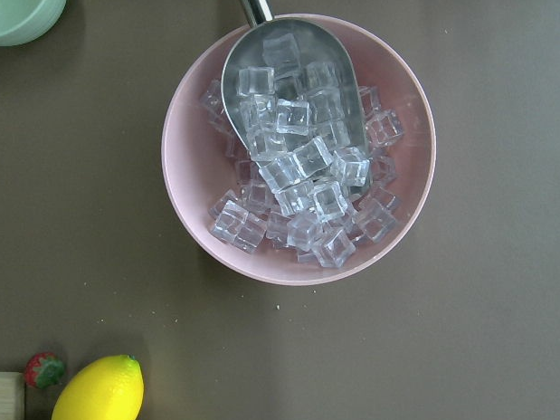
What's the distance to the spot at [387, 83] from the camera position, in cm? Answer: about 33.0 centimetres
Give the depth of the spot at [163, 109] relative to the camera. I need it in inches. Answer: about 16.4 inches
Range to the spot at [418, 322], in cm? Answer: about 38.8 centimetres
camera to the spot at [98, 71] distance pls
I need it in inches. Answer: about 16.6 inches
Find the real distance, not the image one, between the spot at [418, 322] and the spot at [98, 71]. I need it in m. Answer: about 0.399 metres
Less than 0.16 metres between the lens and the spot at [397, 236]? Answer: nope
